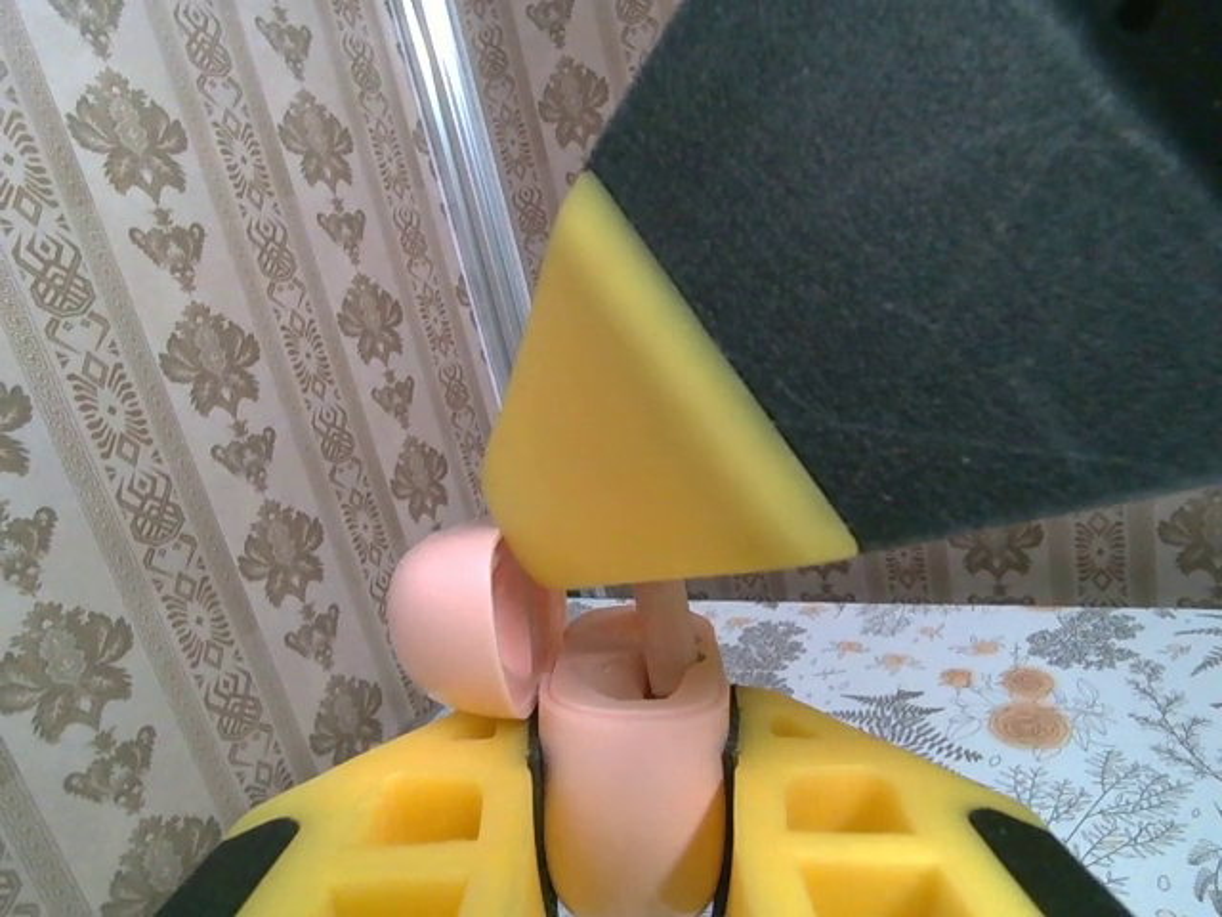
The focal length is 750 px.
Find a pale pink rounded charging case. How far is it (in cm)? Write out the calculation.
Location: (634, 810)
Opposite edges: (474, 525), (716, 878)
Size in pixels = √((716 - 474)² + (878 - 525)²) = 428 px
True size ≈ 4.2 cm
Distance from the camera = focal length × true size / size in pixels = 750 × 4.2 / 428 = 7.4 cm
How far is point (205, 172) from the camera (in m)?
0.477
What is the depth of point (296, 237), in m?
0.535
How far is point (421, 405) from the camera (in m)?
0.631
